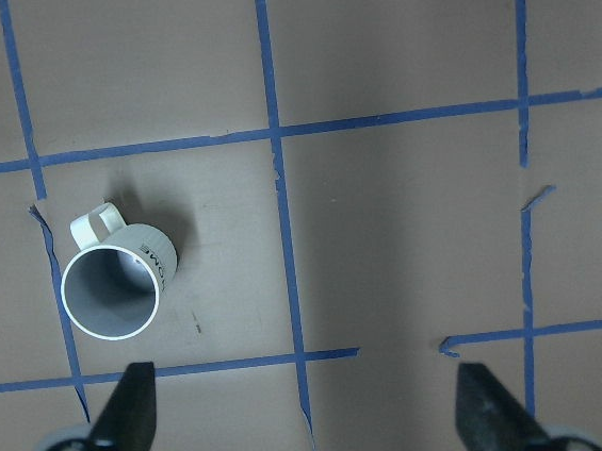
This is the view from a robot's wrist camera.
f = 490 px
Q: Looking down the gripper's axis, how far ahead of the tips is the cup at [123, 269], in millimetres? Leave out the unit.
A: 344
Q: How far should you strafe to line up with the cup at [123, 269], in millimetres? Leave out the unit. Positive means left.
A: 160
